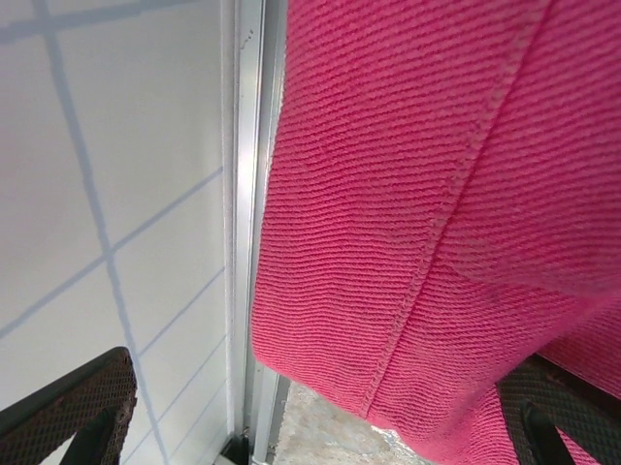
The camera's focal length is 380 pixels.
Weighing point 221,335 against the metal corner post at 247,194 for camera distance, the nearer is the metal corner post at 247,194.
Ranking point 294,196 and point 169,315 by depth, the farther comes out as point 169,315.
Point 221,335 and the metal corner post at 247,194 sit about 11.8 cm from each other.
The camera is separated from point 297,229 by 8.2 cm.
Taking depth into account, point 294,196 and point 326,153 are 1.2 cm apart.
